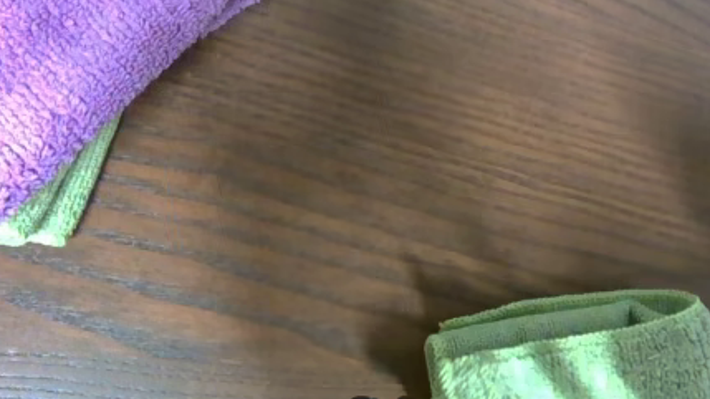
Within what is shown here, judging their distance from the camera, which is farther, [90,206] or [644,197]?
[644,197]

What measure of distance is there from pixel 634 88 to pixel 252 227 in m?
0.21

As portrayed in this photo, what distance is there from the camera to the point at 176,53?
177 millimetres

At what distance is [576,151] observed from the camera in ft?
0.85

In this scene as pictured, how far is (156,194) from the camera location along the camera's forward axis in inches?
8.03

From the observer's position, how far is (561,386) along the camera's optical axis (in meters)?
0.19

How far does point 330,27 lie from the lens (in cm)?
23.4

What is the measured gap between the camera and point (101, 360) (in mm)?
190

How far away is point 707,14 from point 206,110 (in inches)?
11.04

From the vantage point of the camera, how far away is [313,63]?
0.752 ft

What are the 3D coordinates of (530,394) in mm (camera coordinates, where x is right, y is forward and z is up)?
(65, 191, -72)

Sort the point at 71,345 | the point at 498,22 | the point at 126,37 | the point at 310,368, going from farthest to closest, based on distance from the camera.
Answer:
1. the point at 498,22
2. the point at 310,368
3. the point at 71,345
4. the point at 126,37

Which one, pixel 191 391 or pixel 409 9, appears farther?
pixel 409 9

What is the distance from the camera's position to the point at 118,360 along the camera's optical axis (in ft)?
0.63

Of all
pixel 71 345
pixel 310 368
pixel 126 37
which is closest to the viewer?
pixel 126 37

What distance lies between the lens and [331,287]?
0.22 m

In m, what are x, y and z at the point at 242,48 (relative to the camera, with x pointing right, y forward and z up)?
(-0.045, 0.222, 0.060)

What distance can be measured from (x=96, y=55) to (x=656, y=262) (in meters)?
0.26

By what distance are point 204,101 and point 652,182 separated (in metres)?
0.22

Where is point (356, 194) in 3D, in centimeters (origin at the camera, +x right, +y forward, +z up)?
(0.1, 22.5, 0.2)

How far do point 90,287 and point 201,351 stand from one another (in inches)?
1.77

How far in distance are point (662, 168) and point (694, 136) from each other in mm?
30

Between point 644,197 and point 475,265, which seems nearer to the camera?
point 475,265
